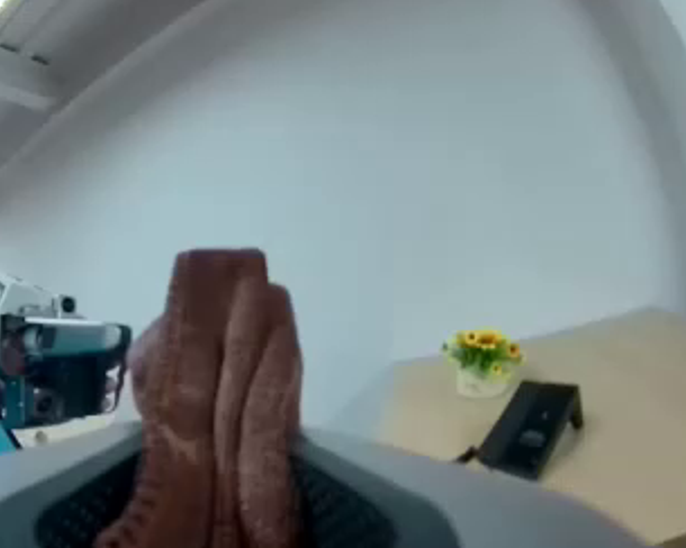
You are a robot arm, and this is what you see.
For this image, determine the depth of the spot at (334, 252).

About 1.38 metres

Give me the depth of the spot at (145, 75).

About 1.48 metres

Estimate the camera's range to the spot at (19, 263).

About 1.75 metres

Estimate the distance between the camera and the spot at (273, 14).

About 1.36 metres

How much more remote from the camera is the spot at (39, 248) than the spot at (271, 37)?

About 0.34 metres

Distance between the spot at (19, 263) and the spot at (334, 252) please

About 2.35 metres

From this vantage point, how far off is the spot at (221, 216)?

About 1.46 metres

